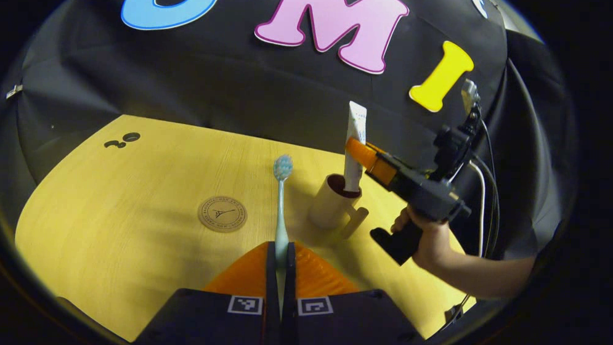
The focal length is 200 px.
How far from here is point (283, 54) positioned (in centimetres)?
39.2

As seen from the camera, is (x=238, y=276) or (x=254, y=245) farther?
(x=254, y=245)

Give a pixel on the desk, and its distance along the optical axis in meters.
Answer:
(136, 229), 0.222 meters

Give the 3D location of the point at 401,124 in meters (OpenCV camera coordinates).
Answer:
(0.334, -0.182, 0.611)

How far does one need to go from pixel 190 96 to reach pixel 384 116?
593mm

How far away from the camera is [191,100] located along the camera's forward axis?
1.470 feet

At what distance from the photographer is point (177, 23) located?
0.808ft

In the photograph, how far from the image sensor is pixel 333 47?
1.299 feet

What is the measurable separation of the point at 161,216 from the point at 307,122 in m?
0.478

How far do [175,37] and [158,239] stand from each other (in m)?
0.493

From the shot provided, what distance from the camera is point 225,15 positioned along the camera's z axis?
27.4 cm

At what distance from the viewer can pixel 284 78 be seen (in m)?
0.448

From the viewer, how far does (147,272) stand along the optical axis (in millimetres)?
177

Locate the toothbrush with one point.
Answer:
[281, 204]

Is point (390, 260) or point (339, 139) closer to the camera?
point (390, 260)

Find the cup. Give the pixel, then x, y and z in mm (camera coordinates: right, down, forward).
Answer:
(332,207), at (48, 73, 356)

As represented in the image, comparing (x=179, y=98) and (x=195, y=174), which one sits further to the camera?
(x=179, y=98)

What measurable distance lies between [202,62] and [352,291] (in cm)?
53.8

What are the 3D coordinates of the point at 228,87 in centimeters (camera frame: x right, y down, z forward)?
(-19.8, -25.2, 44.0)

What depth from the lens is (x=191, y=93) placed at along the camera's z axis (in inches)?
16.82
